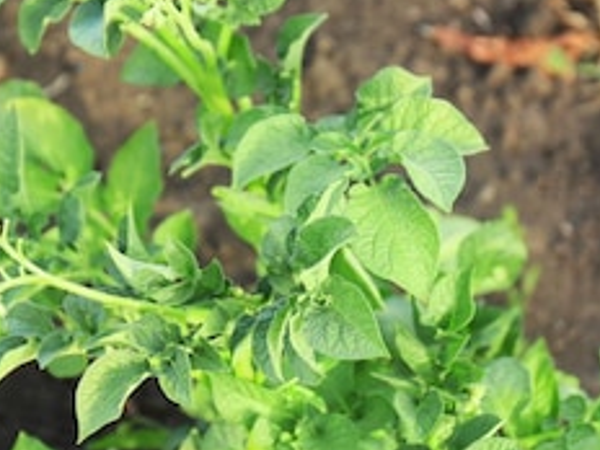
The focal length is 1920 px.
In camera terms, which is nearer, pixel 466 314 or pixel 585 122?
pixel 466 314

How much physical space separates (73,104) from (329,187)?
5.06 ft

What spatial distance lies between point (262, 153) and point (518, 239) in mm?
736

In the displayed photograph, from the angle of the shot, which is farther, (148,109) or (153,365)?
(148,109)

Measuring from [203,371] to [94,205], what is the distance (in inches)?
23.5

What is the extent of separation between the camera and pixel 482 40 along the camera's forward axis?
3.48 metres

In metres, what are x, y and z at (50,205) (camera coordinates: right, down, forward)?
(-0.32, -0.03, 2.48)

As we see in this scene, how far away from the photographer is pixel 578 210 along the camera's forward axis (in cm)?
329

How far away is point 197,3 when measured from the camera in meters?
2.07

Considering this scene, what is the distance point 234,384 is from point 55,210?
42cm

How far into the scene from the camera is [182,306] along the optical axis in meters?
2.03

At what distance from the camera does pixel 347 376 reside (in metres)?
2.24

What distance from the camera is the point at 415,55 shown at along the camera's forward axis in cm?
347

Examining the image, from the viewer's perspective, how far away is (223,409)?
2168 millimetres

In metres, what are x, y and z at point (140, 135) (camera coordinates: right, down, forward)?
(-0.21, -0.12, 2.57)

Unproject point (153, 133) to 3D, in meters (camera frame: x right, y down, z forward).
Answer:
(-0.20, -0.12, 2.60)

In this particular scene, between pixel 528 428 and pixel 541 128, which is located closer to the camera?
pixel 528 428

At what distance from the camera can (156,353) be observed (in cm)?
199

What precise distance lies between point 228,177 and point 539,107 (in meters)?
0.63

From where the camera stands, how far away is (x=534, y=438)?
218 cm

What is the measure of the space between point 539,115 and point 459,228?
2.68 ft
